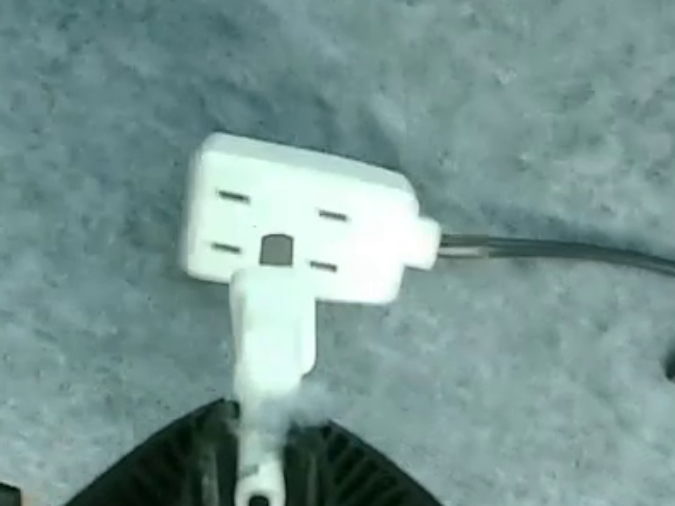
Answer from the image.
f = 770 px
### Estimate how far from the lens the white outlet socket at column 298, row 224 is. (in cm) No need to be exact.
Roughly 17 centimeters from the viewpoint.

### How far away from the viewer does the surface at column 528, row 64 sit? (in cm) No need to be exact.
Depth: 17 centimeters.

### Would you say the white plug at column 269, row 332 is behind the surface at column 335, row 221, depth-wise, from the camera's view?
no

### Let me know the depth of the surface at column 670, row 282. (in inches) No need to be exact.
Looks like 8 inches.

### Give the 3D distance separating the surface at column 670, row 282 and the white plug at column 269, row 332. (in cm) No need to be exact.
They're about 11 centimeters apart.

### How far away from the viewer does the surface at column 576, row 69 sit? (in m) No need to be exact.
Estimated at 0.17 meters.

